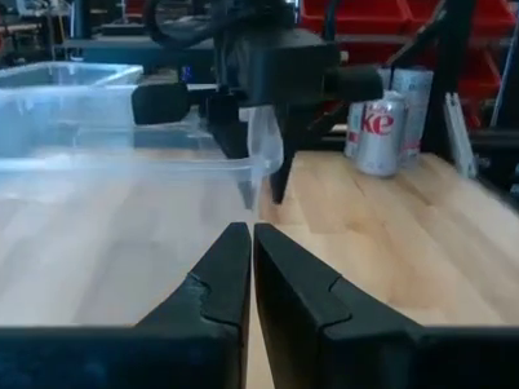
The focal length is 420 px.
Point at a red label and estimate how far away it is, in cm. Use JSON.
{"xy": [378, 122], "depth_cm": 61.2}
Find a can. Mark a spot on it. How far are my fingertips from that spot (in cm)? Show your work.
Where the fingertips would meet: pixel (252, 239), depth ~ 11.0 cm
Can: pixel (378, 157), depth ~ 61.5 cm
Ahead = object depth - fingertip depth = 61.5 - 11.0 = 50.5 cm
Right of the fingertips ~ 23.3 cm
Down from the fingertips ~ -3.3 cm
Total distance = sqrt(ahead**2 + right**2 + down**2) = sqrt(50.5**2 + 23.3**2 + (-3.3)**2) = 55.7 cm
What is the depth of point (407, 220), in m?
0.484
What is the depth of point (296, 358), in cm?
6.9
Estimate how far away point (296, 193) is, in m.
0.548
